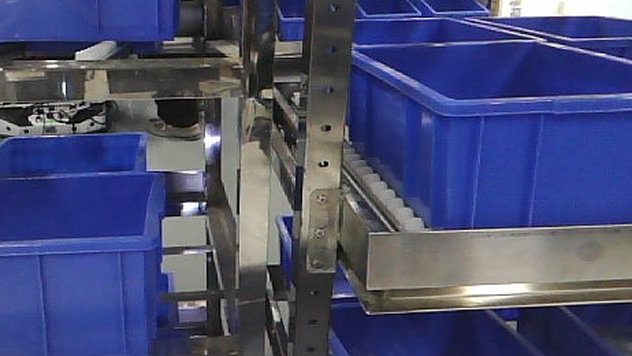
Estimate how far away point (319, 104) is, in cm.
81.5
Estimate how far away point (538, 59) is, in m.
1.151
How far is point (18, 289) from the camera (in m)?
0.857
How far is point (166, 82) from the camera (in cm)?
75.8
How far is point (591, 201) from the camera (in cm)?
77.3
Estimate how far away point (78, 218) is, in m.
1.170
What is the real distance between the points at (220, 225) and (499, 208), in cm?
77.8
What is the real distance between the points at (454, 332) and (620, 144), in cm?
76.7
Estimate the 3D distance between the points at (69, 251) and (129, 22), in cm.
46.8
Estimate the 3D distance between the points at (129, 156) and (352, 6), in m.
0.921
